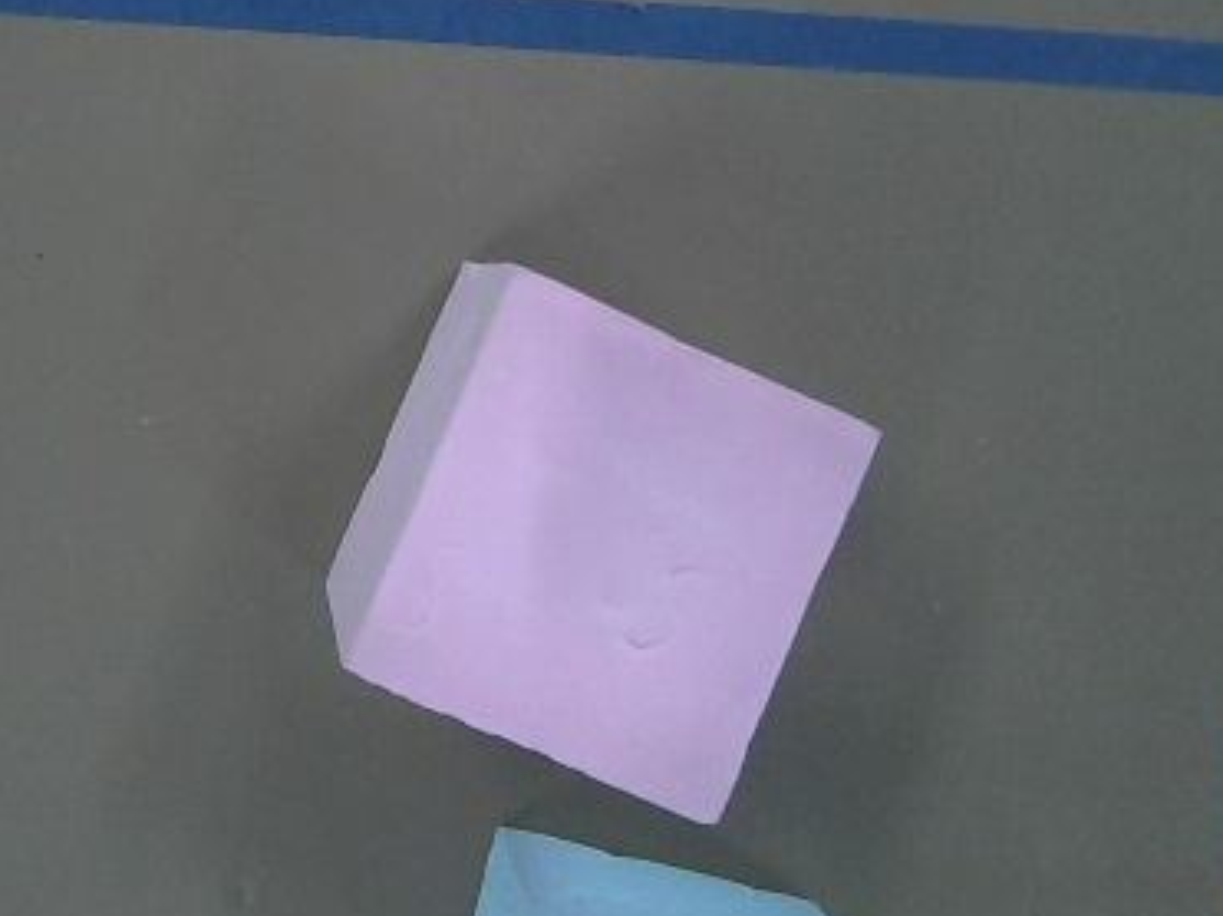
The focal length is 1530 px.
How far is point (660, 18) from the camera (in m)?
0.28
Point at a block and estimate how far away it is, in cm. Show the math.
Location: (598, 515)
Edges: (506, 737), (677, 340)
Size in the image = √((677 − 506)² + (737 − 340)²) = 432 px
True size ≈ 6.2 cm
Distance = focal length × true size ÷ size in the image = 1530 × 6.2 ÷ 432 = 22.0 cm
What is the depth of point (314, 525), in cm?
27.4
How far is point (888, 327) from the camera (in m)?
0.28
